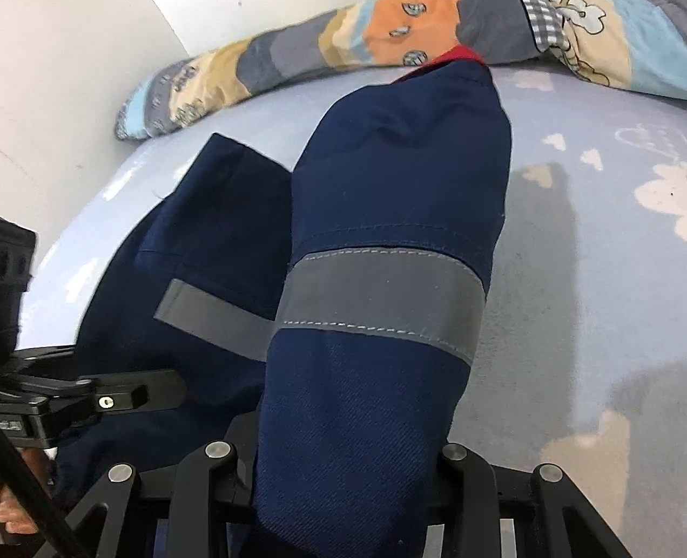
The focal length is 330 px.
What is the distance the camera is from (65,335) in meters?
0.375

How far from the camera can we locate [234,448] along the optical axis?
74 millimetres

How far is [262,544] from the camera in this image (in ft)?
0.187

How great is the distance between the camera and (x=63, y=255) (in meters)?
0.613

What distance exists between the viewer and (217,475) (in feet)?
0.216

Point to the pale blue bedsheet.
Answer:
[606, 264]

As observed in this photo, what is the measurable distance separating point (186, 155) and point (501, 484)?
72.2 cm

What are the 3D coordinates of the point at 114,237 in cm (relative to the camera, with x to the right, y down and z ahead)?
(-41.8, -8.4, 50.2)

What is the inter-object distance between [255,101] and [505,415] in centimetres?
75.2

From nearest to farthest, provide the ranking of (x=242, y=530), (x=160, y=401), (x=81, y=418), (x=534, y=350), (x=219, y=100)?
(x=242, y=530) → (x=81, y=418) → (x=160, y=401) → (x=534, y=350) → (x=219, y=100)

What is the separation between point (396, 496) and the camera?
62mm

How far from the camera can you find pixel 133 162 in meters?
0.819

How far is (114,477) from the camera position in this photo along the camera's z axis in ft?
0.183

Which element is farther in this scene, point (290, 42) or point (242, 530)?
point (290, 42)

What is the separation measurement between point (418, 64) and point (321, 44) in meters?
0.182

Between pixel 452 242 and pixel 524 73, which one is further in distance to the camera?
pixel 524 73

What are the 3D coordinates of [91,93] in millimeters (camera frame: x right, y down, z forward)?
(-865, -675, 772)

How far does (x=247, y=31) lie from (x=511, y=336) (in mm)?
1344
